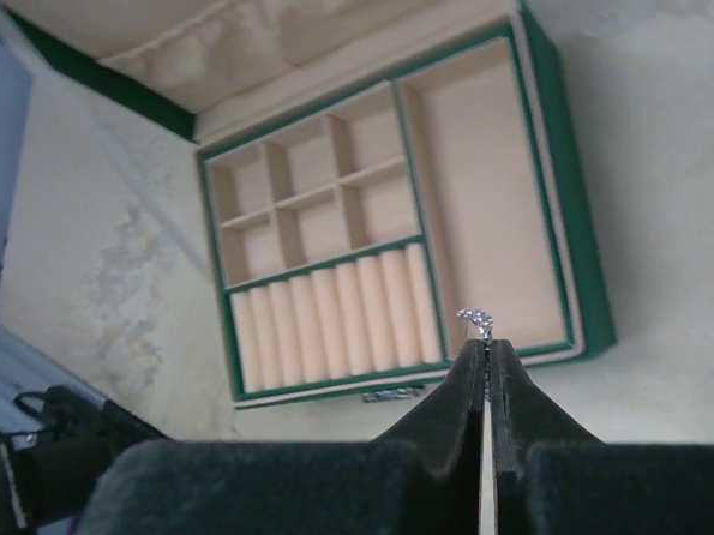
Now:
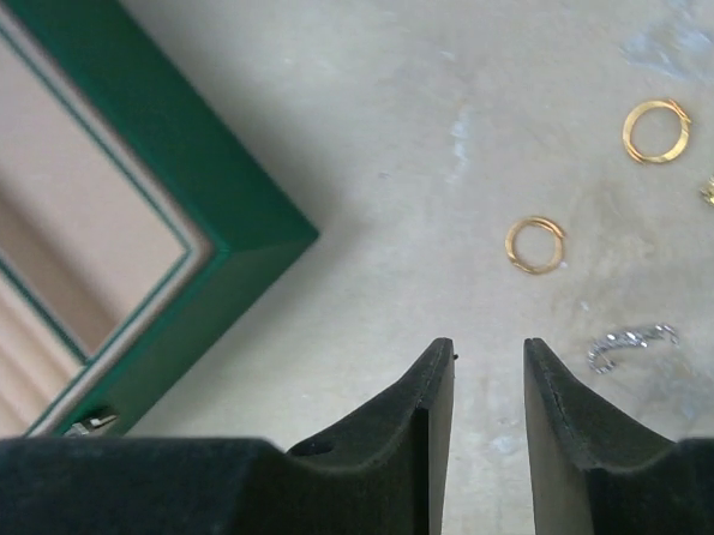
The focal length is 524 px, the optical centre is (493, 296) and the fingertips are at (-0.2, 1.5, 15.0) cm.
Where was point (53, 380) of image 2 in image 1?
[411, 357]
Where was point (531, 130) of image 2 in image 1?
out of view
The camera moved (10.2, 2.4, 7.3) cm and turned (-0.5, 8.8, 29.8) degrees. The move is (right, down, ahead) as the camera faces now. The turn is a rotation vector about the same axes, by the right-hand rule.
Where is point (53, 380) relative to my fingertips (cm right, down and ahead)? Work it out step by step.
Same point in image 1: (411, 357)
Lens distortion: small
With the camera's turn undone = (411, 357) rotated by (0.5, -8.8, -29.8) degrees = (372, 409)
Shift in x = 372 - 53 = 319 px
Pixels from centre = 372 - 493 = -121 px
Depth = (focal length × move right - pixels from centre × move ahead) / shift = (524 × 10.2 - (-121) × 7.3) / 319 = (5344.8 - (-883.3)) / 319 = 6228.1 / 319 = 19.5 cm
Right of the camera ≈ -16.7 cm
Down from the camera ≈ 3.2 cm
Offset = (right, down, depth) - fingertips = (-16.7, 3.2, 19.5) - (-0.2, 1.5, 15.0) = (-16.5, 1.7, 4.5) cm
Would closing now pinch that exact spot? no
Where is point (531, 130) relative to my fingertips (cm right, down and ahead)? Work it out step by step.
Same point in image 1: out of view, so can't triangulate
Depth ≈ 19.7 cm
Right of the camera = (x - centre x) × depth / focal length = (531 - 493) × 19.7 / 524 = 1.4 cm
Down from the camera = (y - centre y) × depth / focal length = (130 - 296) × 19.7 / 524 = -6.2 cm
Offset = (right, down, depth) - fingertips = (1.4, -6.2, 19.7) - (-0.2, 1.5, 15.0) = (1.6, -7.7, 4.7) cm
Would closing now pinch that exact spot? no
